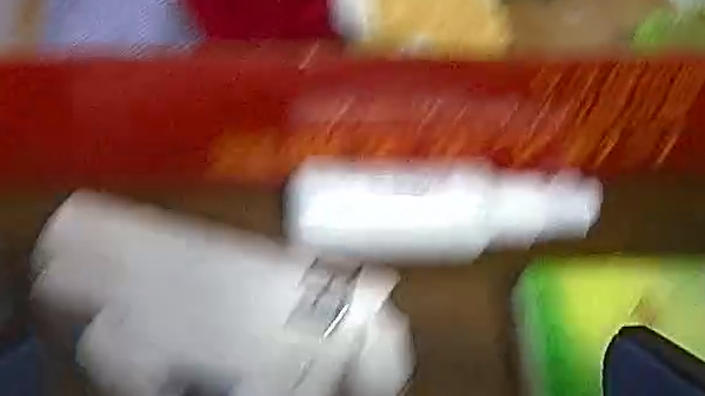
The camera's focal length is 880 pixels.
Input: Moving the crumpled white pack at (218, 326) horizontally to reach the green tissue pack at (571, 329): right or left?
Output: right
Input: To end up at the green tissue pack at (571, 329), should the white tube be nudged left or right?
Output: right
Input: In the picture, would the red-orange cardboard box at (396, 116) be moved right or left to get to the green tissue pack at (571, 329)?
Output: right
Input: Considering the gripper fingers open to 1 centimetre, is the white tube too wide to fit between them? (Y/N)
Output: Y
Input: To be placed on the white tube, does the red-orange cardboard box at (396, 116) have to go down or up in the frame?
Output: down
